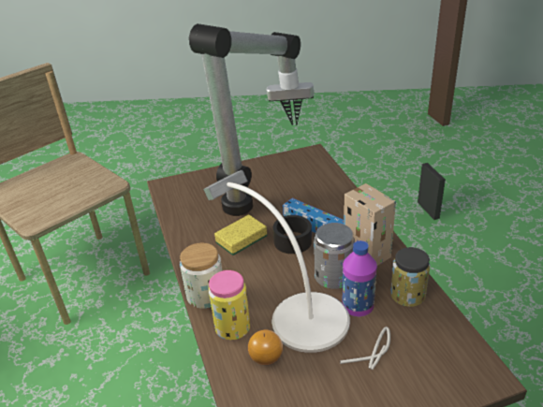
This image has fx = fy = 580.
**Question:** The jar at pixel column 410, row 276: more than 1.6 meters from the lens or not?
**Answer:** no

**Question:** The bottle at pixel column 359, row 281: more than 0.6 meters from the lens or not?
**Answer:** yes

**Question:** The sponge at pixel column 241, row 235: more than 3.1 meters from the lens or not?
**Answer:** no

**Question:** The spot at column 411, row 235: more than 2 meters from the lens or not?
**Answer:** yes

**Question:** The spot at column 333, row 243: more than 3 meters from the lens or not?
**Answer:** no

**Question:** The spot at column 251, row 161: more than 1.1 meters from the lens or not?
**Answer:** yes

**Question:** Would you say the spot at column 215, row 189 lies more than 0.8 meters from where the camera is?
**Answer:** yes

